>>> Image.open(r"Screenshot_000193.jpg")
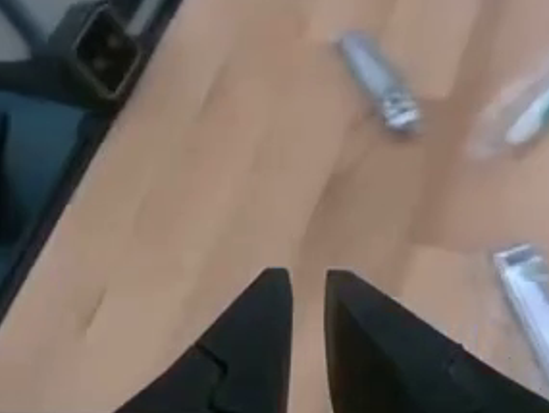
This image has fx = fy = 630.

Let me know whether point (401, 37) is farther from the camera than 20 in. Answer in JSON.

{"value": false}

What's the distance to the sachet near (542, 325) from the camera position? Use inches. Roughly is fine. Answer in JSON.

{"value_in": 9}

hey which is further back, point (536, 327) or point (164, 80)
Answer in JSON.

{"value": "point (164, 80)"}

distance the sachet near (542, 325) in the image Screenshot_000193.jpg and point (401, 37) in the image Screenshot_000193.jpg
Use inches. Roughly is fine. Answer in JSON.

{"value_in": 7}

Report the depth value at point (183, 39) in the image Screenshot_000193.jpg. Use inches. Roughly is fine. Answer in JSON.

{"value_in": 16}

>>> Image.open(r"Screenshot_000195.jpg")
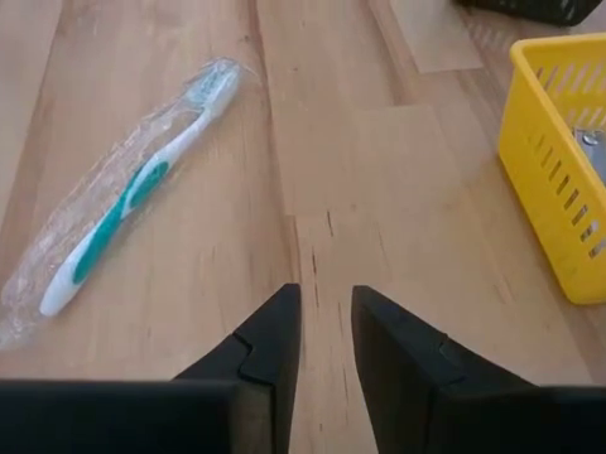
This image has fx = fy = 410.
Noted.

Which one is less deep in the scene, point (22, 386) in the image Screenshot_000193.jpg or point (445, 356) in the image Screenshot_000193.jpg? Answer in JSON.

{"value": "point (445, 356) in the image Screenshot_000193.jpg"}

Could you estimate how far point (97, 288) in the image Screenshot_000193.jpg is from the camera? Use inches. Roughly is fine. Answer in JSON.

{"value_in": 13}

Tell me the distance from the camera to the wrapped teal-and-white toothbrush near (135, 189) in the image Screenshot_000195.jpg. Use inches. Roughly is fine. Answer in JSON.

{"value_in": 8}

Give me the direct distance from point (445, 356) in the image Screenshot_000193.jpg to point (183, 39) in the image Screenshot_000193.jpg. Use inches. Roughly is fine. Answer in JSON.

{"value_in": 14}

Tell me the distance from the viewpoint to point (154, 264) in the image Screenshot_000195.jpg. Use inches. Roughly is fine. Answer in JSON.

{"value_in": 7}

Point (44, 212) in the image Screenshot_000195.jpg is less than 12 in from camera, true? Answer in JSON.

{"value": true}

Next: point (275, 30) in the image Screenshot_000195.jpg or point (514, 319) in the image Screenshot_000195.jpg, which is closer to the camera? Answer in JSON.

{"value": "point (514, 319) in the image Screenshot_000195.jpg"}

